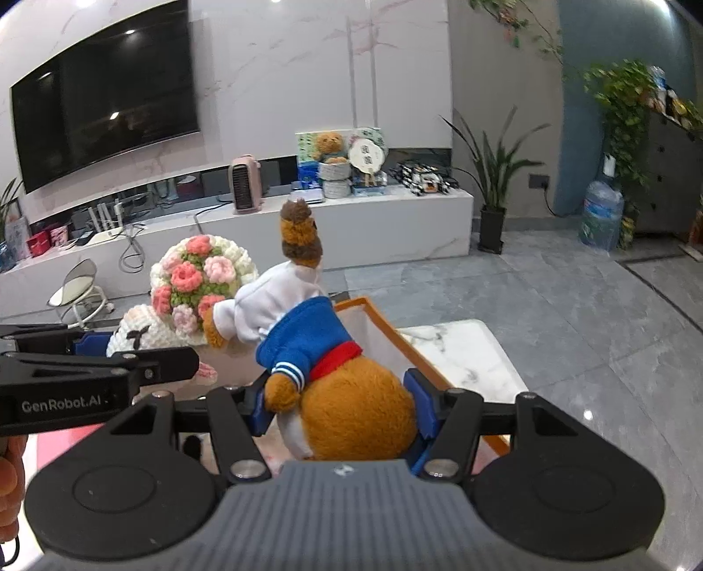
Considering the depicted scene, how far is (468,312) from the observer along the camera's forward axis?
1161mm

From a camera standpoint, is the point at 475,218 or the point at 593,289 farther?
the point at 475,218

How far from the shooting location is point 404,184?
1.53 m

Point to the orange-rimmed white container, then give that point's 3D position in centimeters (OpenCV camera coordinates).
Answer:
[396,338], at (4.2, 3.6, 27.2)

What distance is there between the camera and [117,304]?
135.2 cm

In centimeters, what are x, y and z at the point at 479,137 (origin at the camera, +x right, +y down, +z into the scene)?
(70.2, -83.2, 148.7)

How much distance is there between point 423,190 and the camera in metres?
1.42

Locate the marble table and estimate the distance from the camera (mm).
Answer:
(462,352), 408 mm

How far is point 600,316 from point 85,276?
2261 mm

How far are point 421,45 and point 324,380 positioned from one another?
66.29 inches

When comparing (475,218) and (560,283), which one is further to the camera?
(475,218)

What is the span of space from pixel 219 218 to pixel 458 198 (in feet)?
3.46

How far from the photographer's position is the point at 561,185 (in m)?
1.67

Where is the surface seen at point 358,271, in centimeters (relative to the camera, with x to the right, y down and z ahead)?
(5.7, -10.9, 146.7)

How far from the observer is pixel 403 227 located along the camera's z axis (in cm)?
143.0

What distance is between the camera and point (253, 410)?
0.311 ft

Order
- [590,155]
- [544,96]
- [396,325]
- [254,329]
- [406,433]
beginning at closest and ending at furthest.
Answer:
[406,433] → [254,329] → [396,325] → [544,96] → [590,155]

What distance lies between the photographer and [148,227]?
1330 millimetres

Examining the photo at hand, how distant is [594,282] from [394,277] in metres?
1.01
